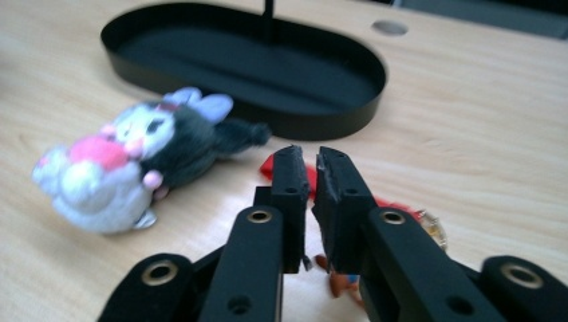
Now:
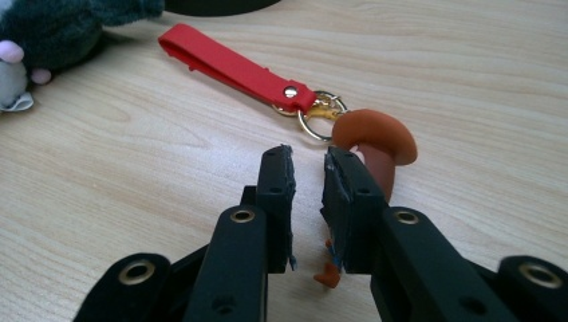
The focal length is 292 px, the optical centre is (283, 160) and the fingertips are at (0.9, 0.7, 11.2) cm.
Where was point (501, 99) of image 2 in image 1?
out of view
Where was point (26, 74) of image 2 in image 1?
[152, 193]
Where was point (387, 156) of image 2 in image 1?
out of view
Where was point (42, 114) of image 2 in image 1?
[159, 230]
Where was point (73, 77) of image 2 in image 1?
[185, 192]
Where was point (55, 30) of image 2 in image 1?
[191, 162]
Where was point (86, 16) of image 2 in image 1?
[213, 149]
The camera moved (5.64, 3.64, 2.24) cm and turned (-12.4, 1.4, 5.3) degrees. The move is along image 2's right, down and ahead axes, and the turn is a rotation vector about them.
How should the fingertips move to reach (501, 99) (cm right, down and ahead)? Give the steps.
Same point in image 1: out of view, so can't triangulate
Depth by eye: about 17.3 cm
Right of the camera: about 13.1 cm
Down from the camera: about -3.6 cm
Offset = (right, down, depth) - fingertips = (13.1, -3.6, 17.3) - (0.9, 0.7, 11.2) = (12.2, -4.3, 6.1) cm
If I closed now, would that point be between the fingertips? no
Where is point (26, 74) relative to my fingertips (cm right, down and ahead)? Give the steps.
Same point in image 1: (152, 193)
Lens distortion: small
With the camera's turn undone = (152, 193) rotated by (12.4, -1.4, -5.3) degrees = (145, 142)
Parallax in x = 145 - 26 = 119 px
Pixels from centre = 145 - 283 = -138 px
Depth = (focal length * move right - pixels from centre * move ahead) / parallax = (292 * 5.64 - (-138) * 2.24) / 119 = (1646.88 - (-309.12)) / 119 = 1956 / 119 = 16.4 cm
Right of the camera: about -14.6 cm
Down from the camera: about -4.9 cm
Offset = (right, down, depth) - fingertips = (-14.6, -4.9, 16.4) - (0.9, 0.7, 11.2) = (-15.5, -5.6, 5.2) cm
If I closed now, would that point be between the fingertips? no
